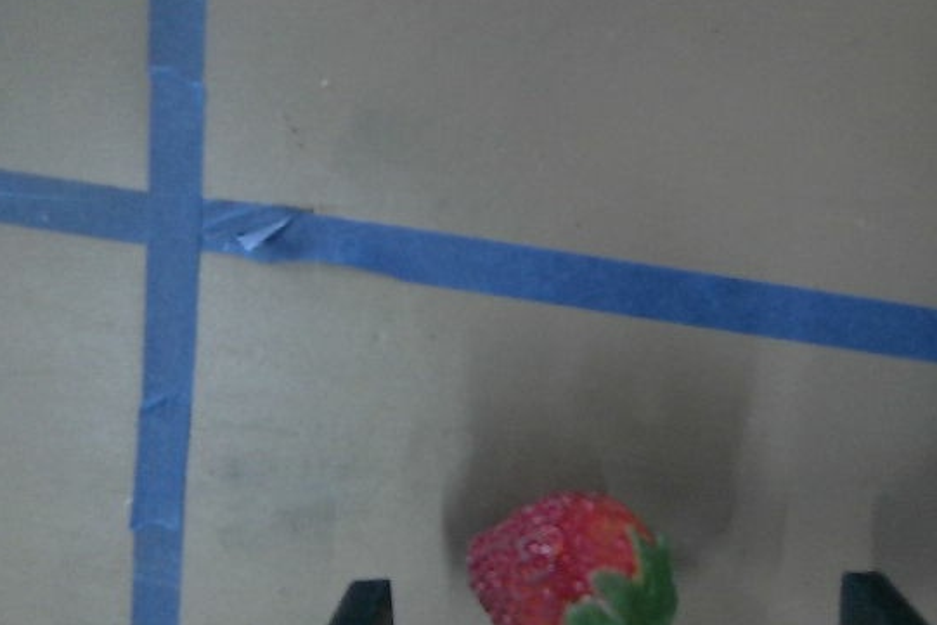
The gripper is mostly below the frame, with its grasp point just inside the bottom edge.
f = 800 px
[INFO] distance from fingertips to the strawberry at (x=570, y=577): 3 cm
